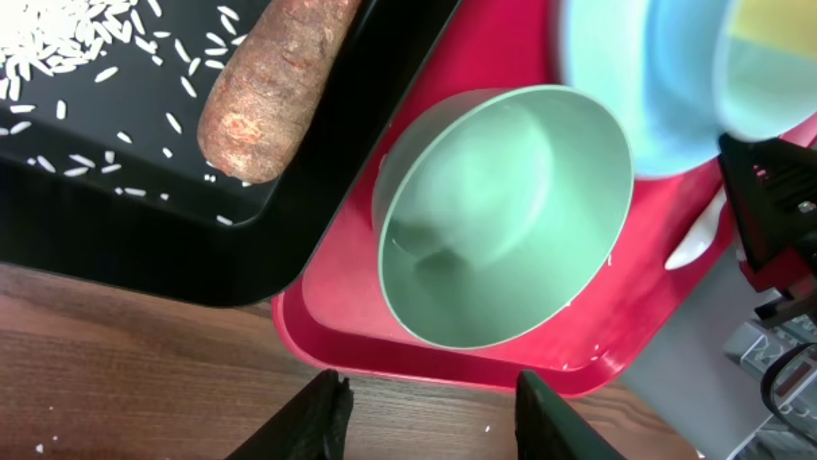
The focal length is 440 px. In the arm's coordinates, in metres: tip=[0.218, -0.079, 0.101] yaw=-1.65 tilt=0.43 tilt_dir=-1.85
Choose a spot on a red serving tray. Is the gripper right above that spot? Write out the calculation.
Red serving tray: pixel (340, 329)
Where the gripper would land: (320, 191)
Gap right in the image ~ 0.001 m
Gap up in the image ~ -0.079 m
Image right, in the arm's axes = (cos(yaw), sin(yaw)) = (cos(-1.65), sin(-1.65)) = (-0.079, -0.997)
Image up, in the arm's axes = (-sin(yaw), cos(yaw)) = (0.997, -0.079)
Move = gap right * image right + gap up * image up = 0.001 * (-0.079, -0.997) + (-0.079) * (0.997, -0.079) = (-0.079, 0.005) m
Target = tip + move = (0.218, -0.079) + (-0.079, 0.005) = (0.139, -0.074) m
Distance to move = sqrt((-0.079)**2 + 0.005**2) = 0.079 m
Lined up (within 0.02 m)? 0.079 >= 0.02, so no
